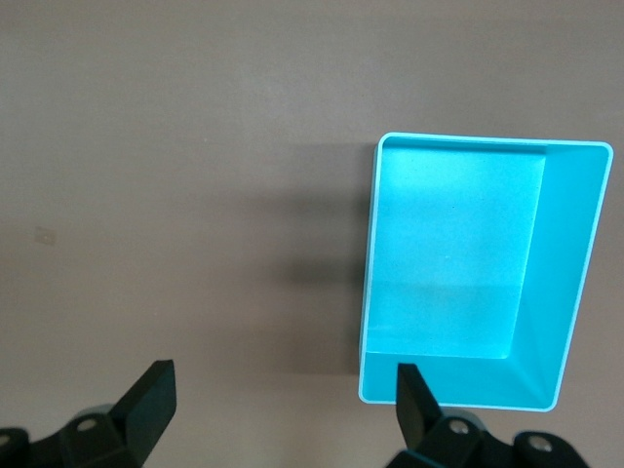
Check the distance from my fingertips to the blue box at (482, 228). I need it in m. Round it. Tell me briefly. The separation between the fingertips and the blue box at (482, 228) measures 0.43 m.
